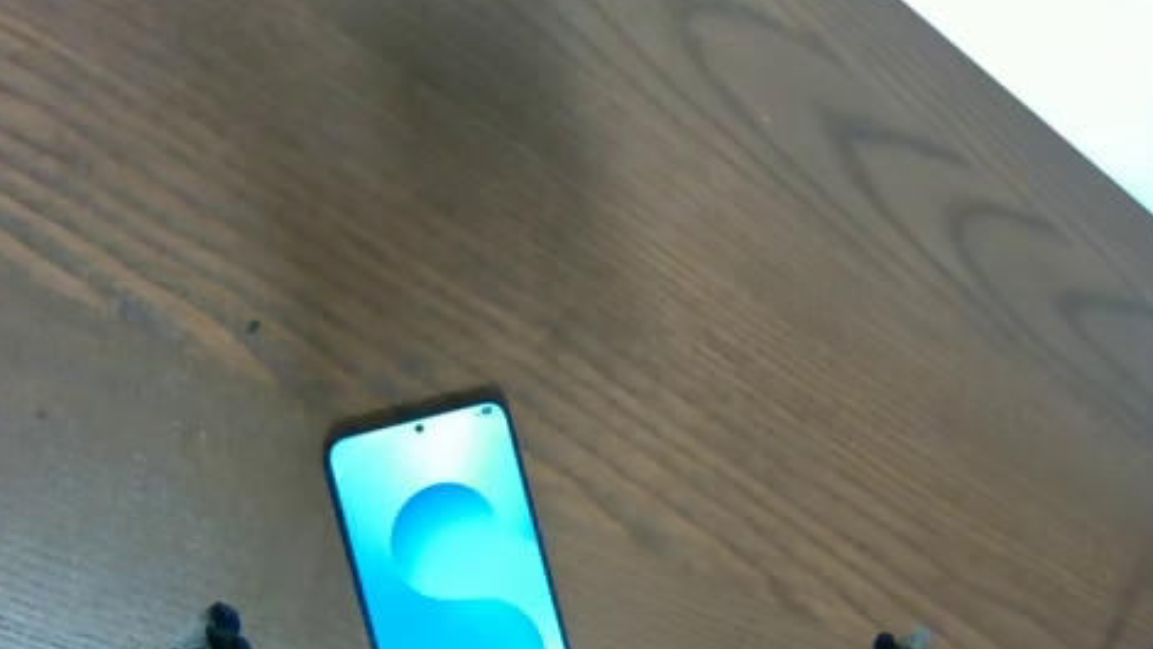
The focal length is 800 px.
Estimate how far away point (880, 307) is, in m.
0.425
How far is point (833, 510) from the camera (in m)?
0.398
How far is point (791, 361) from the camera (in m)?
0.396
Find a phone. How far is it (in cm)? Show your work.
Pixel: (429, 491)
Edges: (369, 633), (552, 587)
Span in pixels = √((552 - 369)² + (633 - 587)²) = 189 px
Actual span ≈ 7.3 cm
Depth = focal length · actual span / span in pixels = 800 · 7.3 / 189 = 30.9 cm
